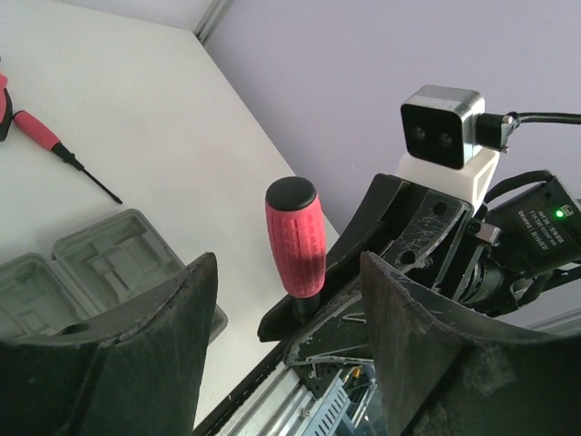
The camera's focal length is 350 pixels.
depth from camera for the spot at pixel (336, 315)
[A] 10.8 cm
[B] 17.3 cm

B

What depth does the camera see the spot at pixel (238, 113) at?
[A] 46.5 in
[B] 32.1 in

B

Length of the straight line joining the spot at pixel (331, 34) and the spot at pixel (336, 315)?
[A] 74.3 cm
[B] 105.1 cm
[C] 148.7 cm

A

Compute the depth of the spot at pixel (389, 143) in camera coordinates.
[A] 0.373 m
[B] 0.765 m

B

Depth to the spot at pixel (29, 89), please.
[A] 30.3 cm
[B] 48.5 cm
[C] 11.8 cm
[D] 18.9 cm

B

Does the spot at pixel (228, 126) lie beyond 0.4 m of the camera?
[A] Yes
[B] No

A

